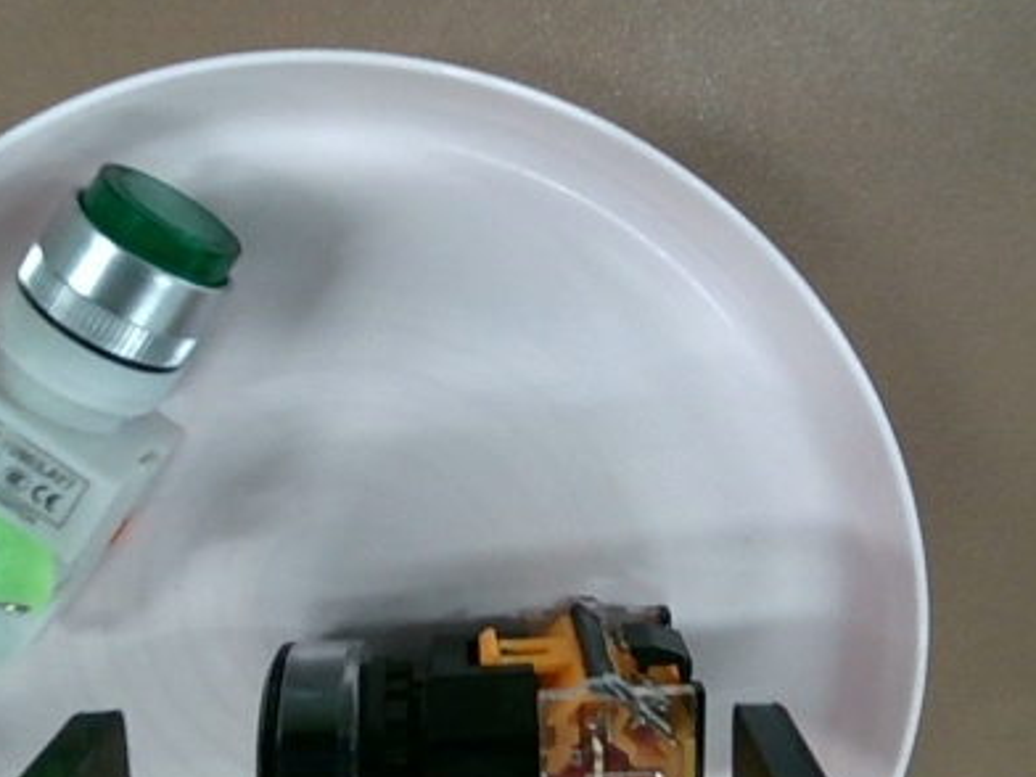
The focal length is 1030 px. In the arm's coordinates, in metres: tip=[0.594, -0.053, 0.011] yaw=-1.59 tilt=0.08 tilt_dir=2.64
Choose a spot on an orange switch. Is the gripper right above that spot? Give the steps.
Orange switch: at (484, 751)
Where the gripper would land: (429, 725)
Error right in the image: about 0.009 m
Error up in the image: about 0.002 m
Image right, in the arm's axes = (cos(yaw), sin(yaw)) = (cos(-1.59), sin(-1.59)) = (-0.019, -1.000)
Image up, in the arm's axes = (-sin(yaw), cos(yaw)) = (1.000, -0.019)
Move = error right * image right + error up * image up = 0.009 * (-0.019, -1.000) + 0.002 * (1.000, -0.019) = (0.002, -0.009) m
New position = tip + move = (0.594, -0.053) + (0.002, -0.009) = (0.596, -0.062) m
Distance to move = sqrt(0.002^2 + (-0.009)^2) = 0.009 m
Lined up (within 0.02 m)? 0.009 < 0.02, so yes
